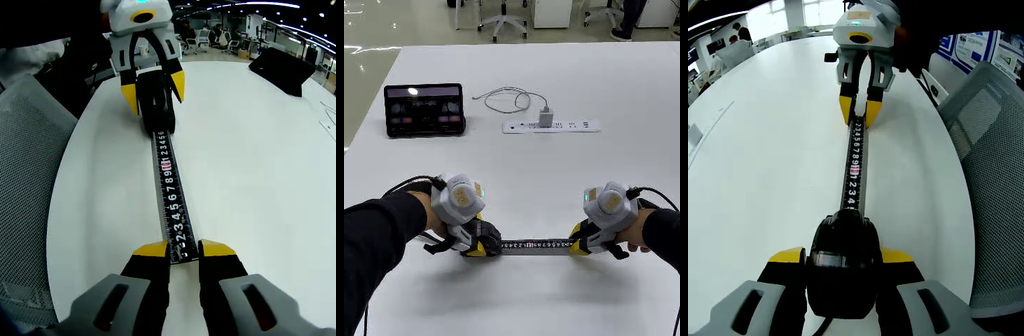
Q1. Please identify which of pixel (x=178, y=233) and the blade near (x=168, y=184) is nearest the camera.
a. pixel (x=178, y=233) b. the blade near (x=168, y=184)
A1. a. pixel (x=178, y=233)

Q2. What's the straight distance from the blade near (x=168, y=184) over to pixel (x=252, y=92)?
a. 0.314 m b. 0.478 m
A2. a. 0.314 m

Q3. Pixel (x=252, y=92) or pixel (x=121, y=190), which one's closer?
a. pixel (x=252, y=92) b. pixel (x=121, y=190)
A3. b. pixel (x=121, y=190)

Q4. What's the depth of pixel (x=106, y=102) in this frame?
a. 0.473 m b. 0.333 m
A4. b. 0.333 m

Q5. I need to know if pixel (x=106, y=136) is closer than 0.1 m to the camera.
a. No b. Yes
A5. a. No

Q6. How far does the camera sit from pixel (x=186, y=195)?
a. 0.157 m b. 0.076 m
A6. a. 0.157 m

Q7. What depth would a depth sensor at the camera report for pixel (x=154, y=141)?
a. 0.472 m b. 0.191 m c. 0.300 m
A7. b. 0.191 m

